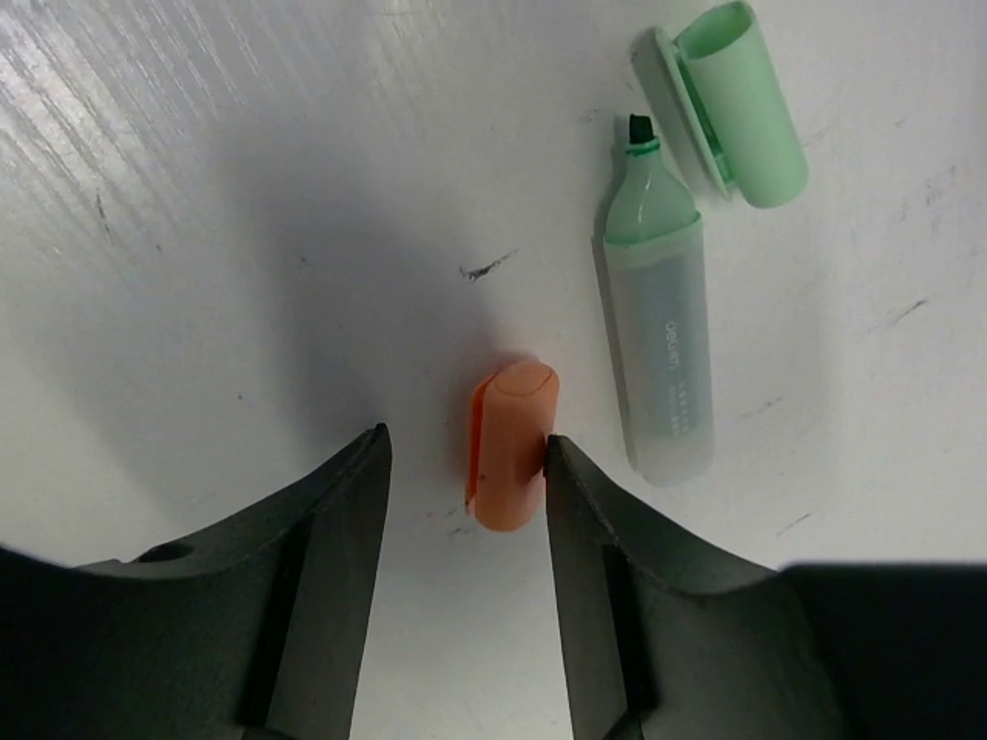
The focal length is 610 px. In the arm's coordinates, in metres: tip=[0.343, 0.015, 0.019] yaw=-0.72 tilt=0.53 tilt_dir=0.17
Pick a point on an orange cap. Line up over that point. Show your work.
Orange cap: at (508, 444)
Going straight down, the gripper lands at: (458, 428)
Offset right in the picture ≈ 0.009 m
Offset up in the picture ≈ 0.002 m
Picture right, in the arm's axes = (cos(yaw), sin(yaw)) = (cos(-0.72), sin(-0.72)) = (0.752, -0.659)
Picture up, in the arm's axes = (-sin(yaw), cos(yaw)) = (0.659, 0.752)
Move = offset right · picture right + offset up · picture up = 0.009 · (0.752, -0.659) + 0.002 · (0.659, 0.752) = (0.008, -0.004) m
Goal = tip + move = (0.343, 0.015) + (0.008, -0.004) = (0.351, 0.011) m
Length of the move = √(0.008² + (-0.004)²) = 0.009 m
Lined up before the move (within 0.02 m)? 0.009 < 0.02, so yes
